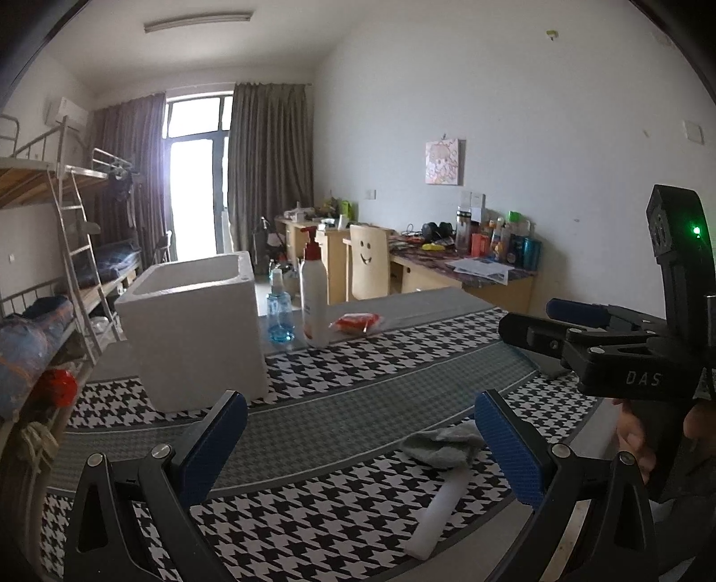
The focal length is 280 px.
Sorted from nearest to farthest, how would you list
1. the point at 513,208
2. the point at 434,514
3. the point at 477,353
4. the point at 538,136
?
the point at 434,514
the point at 477,353
the point at 538,136
the point at 513,208

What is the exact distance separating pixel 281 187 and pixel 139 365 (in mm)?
3756

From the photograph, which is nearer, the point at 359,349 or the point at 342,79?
the point at 359,349

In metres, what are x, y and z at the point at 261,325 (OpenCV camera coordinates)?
(-0.198, 0.026, 0.533)

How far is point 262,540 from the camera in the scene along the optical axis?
0.542 ft

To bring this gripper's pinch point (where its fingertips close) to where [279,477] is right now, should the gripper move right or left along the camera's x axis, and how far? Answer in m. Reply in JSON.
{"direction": "left", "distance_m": 0.080}

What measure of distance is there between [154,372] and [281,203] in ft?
12.286

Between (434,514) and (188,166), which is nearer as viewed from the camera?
(434,514)

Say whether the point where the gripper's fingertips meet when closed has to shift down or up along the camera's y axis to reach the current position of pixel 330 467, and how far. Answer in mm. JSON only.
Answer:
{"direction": "down", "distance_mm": 123}

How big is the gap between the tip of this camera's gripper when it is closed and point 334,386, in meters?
0.255

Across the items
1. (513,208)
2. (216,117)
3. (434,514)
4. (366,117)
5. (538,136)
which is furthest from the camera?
(216,117)

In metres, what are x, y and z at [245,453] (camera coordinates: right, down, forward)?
(-0.124, 0.154, 0.254)

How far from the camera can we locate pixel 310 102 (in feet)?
10.154

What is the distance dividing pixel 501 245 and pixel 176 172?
387.9 centimetres

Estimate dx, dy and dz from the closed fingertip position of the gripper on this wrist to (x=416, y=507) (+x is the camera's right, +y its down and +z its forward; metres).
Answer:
(0.053, 0.146, 0.076)

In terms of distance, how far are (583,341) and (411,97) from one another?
85.74 inches

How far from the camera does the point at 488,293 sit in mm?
884

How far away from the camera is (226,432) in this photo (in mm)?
86

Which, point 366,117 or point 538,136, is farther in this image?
point 366,117

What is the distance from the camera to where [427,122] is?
4.951 feet

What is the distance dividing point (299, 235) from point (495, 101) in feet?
6.967

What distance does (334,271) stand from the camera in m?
2.010

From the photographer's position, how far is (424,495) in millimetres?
218

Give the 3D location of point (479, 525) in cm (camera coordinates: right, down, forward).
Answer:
(11.0, 19.4, 17.8)

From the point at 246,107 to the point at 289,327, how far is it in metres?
3.860

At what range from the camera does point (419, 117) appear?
156.2 centimetres

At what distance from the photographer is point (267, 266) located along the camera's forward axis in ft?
10.714
